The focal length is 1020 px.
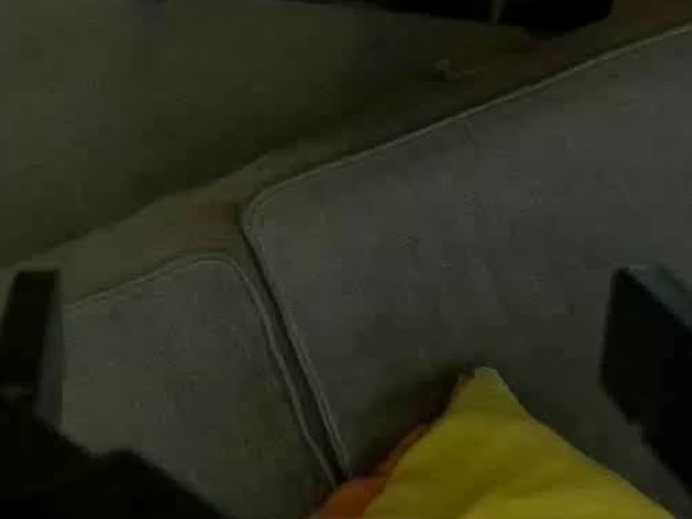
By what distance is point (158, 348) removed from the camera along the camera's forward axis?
92.1 centimetres

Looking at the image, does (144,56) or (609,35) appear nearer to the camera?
(609,35)

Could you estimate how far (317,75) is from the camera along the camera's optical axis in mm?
1351

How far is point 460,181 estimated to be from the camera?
3.024 feet

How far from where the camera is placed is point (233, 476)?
950 millimetres

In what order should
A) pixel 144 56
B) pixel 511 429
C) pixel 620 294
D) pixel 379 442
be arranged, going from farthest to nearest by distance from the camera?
1. pixel 144 56
2. pixel 379 442
3. pixel 511 429
4. pixel 620 294

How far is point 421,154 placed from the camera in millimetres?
918

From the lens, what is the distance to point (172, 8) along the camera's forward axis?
1.316 meters

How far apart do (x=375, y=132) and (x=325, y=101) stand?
42.4cm

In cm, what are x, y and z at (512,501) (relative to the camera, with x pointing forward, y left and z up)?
(79.7, -11.6, -17.5)

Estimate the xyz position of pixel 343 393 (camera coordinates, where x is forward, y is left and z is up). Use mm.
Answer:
(944, 5, -120)

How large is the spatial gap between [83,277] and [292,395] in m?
0.221

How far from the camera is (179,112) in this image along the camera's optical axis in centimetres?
133.4

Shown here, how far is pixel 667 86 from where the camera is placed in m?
0.927

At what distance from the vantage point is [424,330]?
3.087ft

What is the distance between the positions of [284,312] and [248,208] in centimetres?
9.9

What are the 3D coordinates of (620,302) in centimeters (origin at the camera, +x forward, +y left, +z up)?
(17.1, -4.2, -0.6)

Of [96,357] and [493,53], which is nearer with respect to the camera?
[96,357]

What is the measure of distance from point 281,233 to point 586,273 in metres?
0.266

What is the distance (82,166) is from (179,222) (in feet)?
1.352

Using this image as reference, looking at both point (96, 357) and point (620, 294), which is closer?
point (620, 294)

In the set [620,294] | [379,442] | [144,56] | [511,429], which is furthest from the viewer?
[144,56]

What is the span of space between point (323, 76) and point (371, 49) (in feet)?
0.237
